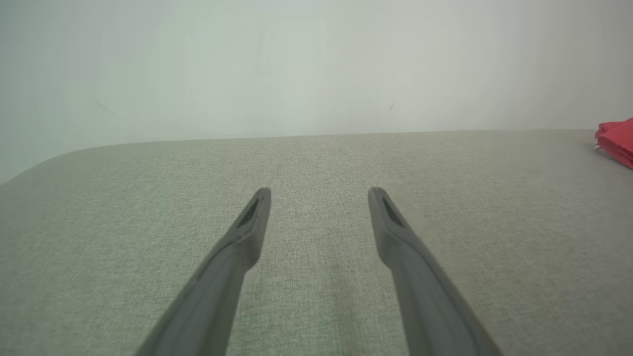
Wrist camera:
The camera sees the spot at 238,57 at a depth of 44.5 centimetres.
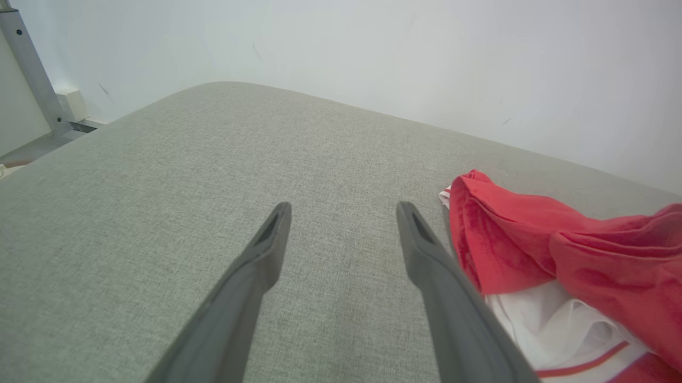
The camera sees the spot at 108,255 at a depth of 16.9 centimetres.
